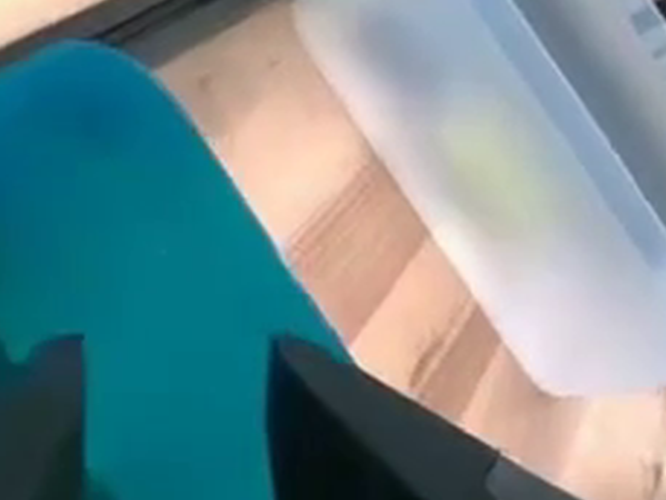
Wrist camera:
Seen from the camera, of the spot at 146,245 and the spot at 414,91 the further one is the spot at 414,91.
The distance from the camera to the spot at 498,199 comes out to 13.0 inches.
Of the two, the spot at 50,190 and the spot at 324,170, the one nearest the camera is the spot at 50,190.
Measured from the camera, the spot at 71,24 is 9.1 inches away.
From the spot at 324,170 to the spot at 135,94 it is 6.1 inches.
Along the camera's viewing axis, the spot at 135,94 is 6.3 inches out.
